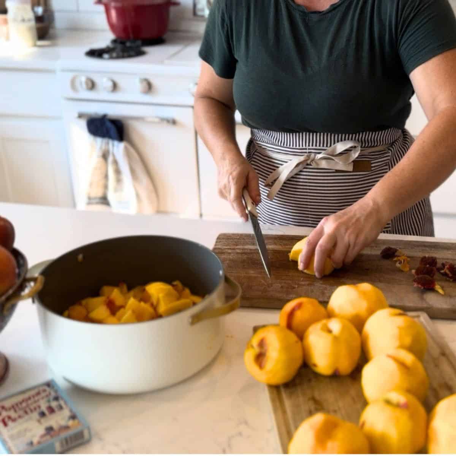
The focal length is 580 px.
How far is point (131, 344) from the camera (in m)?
0.651
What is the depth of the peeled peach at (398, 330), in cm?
63.4
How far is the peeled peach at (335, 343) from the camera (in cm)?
63.7
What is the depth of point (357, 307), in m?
0.695
